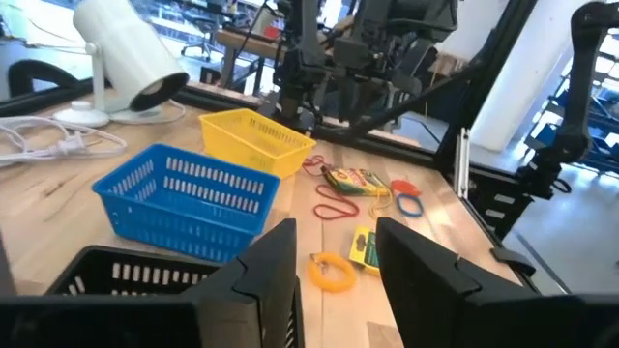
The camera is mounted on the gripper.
Seen from the camera, the point at (108, 178) lies at a depth of 11.2 inches.
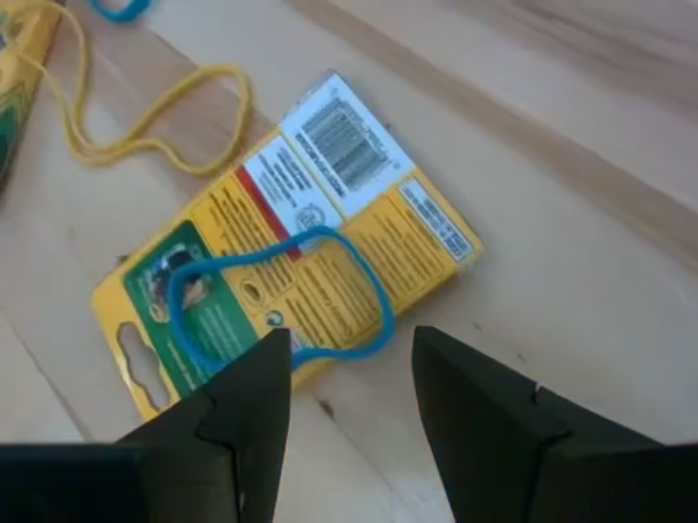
Seen from the camera, the point at (380, 485) lies at a depth of 5.1 inches.
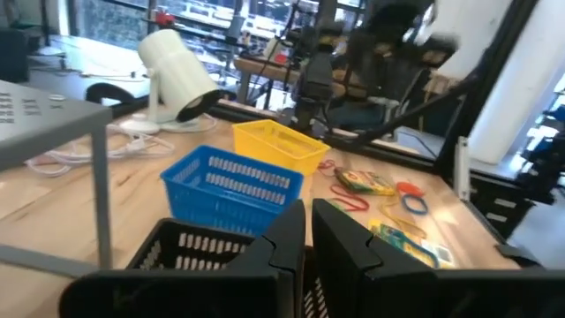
Seen from the camera, the point at (244, 84) lies at a depth of 82.2 inches.
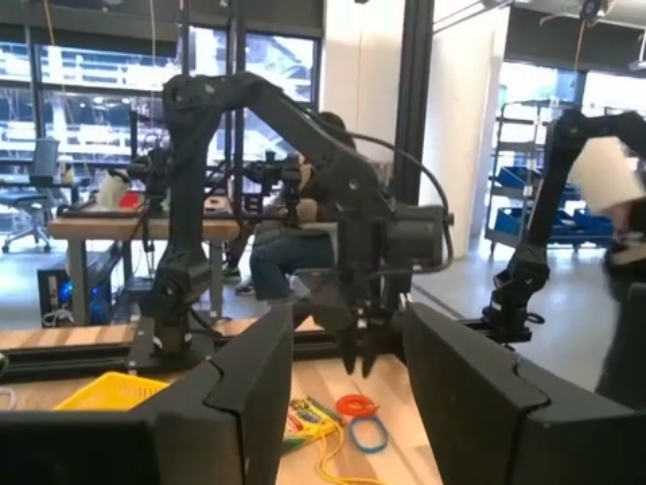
Seen from the camera, the point at (565, 46) lies at a depth of 181.9 inches.
